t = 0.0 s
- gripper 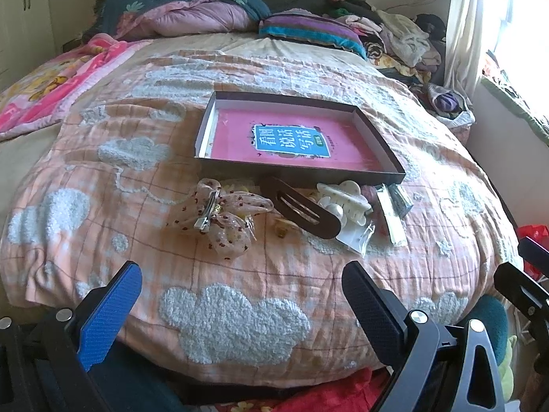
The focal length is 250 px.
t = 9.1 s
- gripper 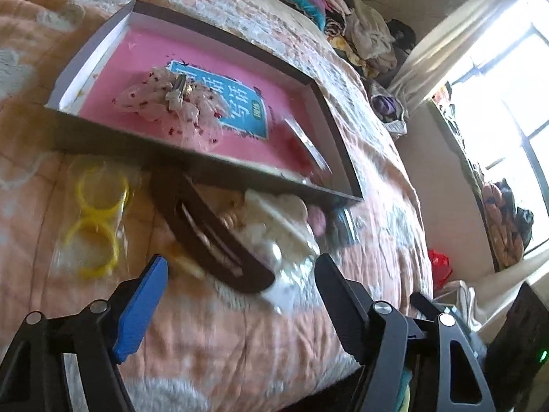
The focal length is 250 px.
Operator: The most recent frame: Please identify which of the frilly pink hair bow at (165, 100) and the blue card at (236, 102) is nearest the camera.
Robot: frilly pink hair bow
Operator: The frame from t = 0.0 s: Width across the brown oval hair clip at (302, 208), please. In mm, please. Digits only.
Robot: 31
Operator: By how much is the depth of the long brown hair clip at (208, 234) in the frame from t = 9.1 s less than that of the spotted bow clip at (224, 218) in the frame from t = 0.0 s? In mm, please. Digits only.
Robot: 96
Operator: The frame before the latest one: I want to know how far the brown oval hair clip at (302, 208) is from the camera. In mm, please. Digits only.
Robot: 269
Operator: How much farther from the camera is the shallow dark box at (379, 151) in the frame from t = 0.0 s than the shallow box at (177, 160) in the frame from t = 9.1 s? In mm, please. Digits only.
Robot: 215
